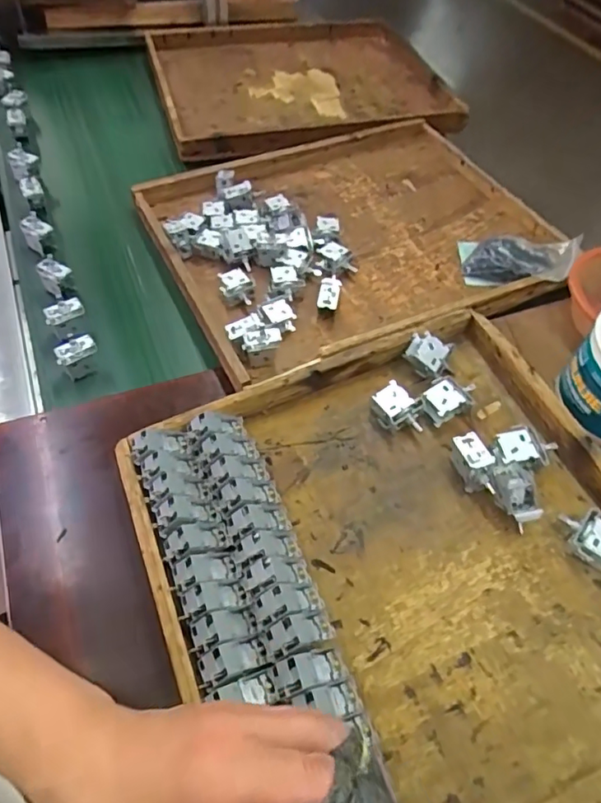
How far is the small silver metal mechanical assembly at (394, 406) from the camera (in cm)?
52.5
